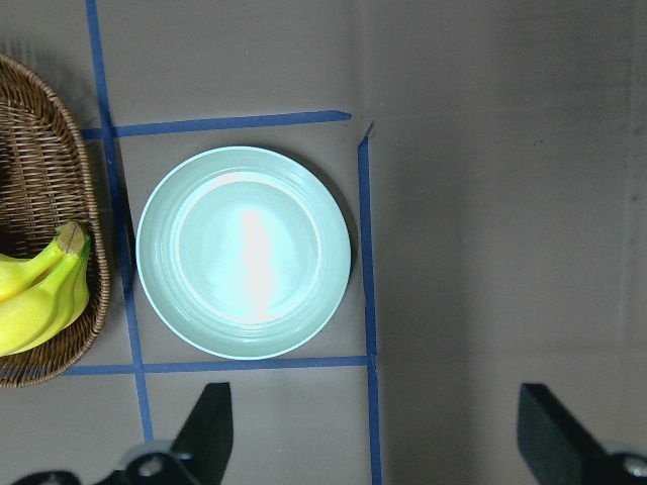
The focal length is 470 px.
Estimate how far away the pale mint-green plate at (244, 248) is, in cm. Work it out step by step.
True span ≈ 19.4 cm
Edge pixels: (137, 243), (349, 262)
Span in pixels = √((349 − 137)² + (262 − 243)²) = 213 px
Depth = focal length × true span / span in pixels = 470 × 19.4 / 213 = 42.8 cm
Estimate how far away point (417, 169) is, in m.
0.432
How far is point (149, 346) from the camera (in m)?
0.476
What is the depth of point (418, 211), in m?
0.439
